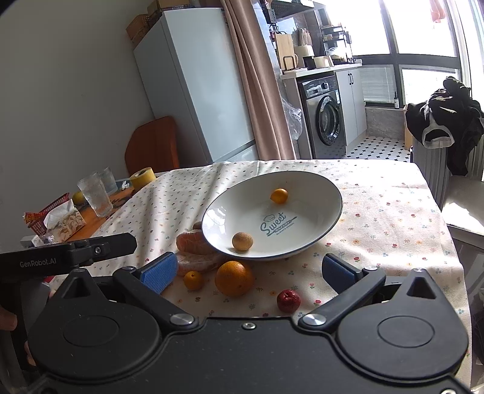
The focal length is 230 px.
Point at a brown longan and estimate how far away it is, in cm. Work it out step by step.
Location: (242, 241)
Edge pixels: (231, 242), (253, 242)
Apparent size = 253 - 231 = 22 px
True size ≈ 2.9 cm
Depth = focal length × true size / apparent size = 230 × 2.9 / 22 = 30.3 cm
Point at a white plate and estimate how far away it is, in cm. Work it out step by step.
Location: (318, 212)
Edge pixels: (202, 227), (343, 204)
Apparent size = √((343 - 202)² + (227 - 204)²) = 143 px
True size ≈ 19.9 cm
Depth = focal length × true size / apparent size = 230 × 19.9 / 143 = 32.0 cm
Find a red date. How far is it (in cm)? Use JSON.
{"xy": [289, 300], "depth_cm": 20.6}
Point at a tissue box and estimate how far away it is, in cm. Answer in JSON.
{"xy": [65, 220], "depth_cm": 51.1}
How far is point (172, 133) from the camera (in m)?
1.16
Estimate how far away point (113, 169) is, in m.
1.26
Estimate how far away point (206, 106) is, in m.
1.06
